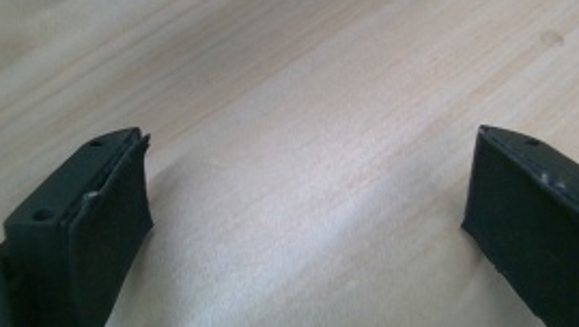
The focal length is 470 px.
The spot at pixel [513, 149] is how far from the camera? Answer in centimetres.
~8 centimetres
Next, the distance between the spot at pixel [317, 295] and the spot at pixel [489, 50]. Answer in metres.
~0.08 metres
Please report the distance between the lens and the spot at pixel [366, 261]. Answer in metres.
~0.10 metres
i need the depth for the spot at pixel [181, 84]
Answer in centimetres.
~12 centimetres
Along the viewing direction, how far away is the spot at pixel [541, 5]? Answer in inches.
~5 inches
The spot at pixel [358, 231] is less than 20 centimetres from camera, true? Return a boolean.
True
